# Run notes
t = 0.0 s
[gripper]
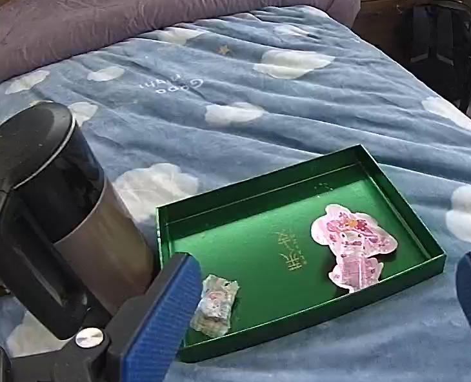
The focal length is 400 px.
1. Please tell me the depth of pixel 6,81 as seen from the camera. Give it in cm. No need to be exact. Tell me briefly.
Around 123 cm.
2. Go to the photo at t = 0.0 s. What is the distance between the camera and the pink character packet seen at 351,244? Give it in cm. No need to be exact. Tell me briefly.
Roughly 43 cm.
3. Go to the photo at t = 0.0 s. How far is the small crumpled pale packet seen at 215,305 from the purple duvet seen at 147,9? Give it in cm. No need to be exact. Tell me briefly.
Best guess: 108 cm.
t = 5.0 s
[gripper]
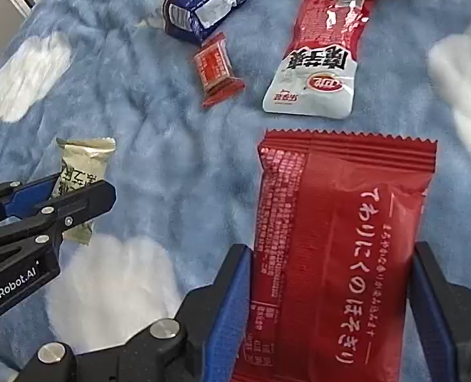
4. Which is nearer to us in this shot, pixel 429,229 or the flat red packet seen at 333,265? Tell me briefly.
That's the flat red packet seen at 333,265.
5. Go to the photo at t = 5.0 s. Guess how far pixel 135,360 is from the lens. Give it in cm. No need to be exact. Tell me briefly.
7 cm.
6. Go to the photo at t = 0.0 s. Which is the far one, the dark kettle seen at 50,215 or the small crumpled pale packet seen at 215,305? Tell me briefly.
My answer is the small crumpled pale packet.
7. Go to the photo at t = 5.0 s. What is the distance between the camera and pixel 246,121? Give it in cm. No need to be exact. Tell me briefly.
That's 28 cm.
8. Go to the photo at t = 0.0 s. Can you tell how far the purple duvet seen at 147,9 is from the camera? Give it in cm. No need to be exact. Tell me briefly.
That's 119 cm.
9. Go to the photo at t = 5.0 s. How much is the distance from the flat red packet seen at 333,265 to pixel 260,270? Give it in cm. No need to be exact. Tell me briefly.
They're about 2 cm apart.
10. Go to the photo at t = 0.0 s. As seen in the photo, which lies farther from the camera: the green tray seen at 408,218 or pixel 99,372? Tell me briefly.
My answer is the green tray seen at 408,218.
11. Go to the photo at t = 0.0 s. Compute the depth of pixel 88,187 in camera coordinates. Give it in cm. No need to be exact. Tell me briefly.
Looks like 36 cm.
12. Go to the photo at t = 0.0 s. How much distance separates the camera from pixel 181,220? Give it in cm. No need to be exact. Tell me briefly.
The camera is 55 cm from pixel 181,220.
